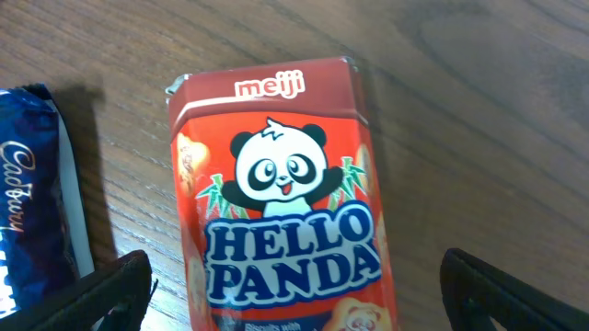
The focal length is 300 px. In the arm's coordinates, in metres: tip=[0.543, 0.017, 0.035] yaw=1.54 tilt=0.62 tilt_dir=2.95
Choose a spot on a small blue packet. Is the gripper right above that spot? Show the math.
Small blue packet: pixel (38, 260)
Where the gripper would land: (291, 273)
Error right in the image ≈ -0.087 m
Error up in the image ≈ 0.002 m
Image right, in the arm's axes = (cos(yaw), sin(yaw)) = (cos(1.54), sin(1.54)) = (0.031, 1.000)
Image up, in the arm's axes = (-sin(yaw), cos(yaw)) = (-1.000, 0.031)
Move = error right × image right + error up × image up = -0.087 × (0.031, 1.000) + 0.002 × (-1.000, 0.031) = (-0.005, -0.087) m
Target = tip + move = (0.543, 0.017) + (-0.005, -0.087) = (0.538, -0.070) m
Length of the move = √((-0.005)² + (-0.087)²) = 0.087 m
Lined up (within 0.02 m)? 0.087 ≥ 0.02, so no
